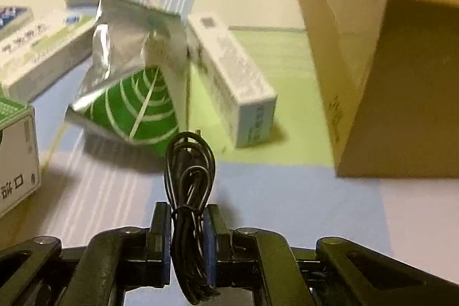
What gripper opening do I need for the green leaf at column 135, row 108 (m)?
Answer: Close to 0.049 m.
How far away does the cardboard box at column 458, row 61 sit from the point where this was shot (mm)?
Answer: Roughly 165 mm from the viewpoint.
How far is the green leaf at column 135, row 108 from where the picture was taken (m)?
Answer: It's roughly 0.245 m from the lens.
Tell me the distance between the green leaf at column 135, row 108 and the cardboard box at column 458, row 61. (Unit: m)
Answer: 0.191 m or so.
